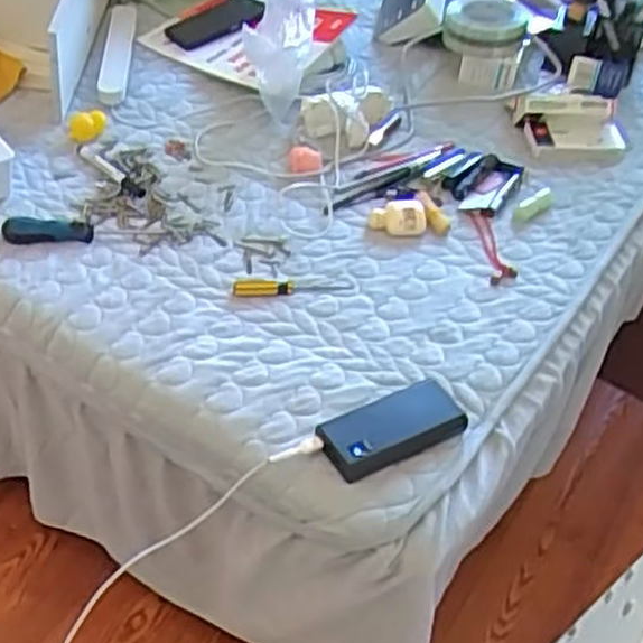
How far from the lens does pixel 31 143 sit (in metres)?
1.154

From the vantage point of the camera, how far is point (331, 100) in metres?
1.214

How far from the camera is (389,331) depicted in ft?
3.272

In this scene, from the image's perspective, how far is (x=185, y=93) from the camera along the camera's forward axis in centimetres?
126.9

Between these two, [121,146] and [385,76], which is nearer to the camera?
[121,146]

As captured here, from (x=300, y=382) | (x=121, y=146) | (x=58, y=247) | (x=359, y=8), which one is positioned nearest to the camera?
(x=300, y=382)

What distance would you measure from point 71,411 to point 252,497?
253 millimetres

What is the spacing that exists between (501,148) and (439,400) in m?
0.509

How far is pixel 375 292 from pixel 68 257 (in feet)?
1.195

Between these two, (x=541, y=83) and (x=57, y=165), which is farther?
(x=541, y=83)

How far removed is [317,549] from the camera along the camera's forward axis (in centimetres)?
85.0

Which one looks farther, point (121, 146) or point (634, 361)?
point (634, 361)

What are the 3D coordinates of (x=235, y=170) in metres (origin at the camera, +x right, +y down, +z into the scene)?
(-0.115, -0.201, 1.165)

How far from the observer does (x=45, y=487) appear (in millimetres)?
1191

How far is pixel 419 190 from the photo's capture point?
1157mm

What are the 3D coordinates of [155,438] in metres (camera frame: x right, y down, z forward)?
(-0.175, 0.123, 0.904)

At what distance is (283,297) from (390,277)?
5.32 inches

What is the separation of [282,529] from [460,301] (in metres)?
0.354

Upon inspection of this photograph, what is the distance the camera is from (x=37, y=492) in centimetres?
120.9

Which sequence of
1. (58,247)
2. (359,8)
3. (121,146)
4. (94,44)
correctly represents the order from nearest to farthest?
(58,247)
(121,146)
(94,44)
(359,8)

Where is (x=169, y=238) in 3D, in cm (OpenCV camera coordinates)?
(-18.6, -10.3, 106.1)

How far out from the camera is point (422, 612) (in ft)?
2.784

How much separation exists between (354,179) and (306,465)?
474 millimetres
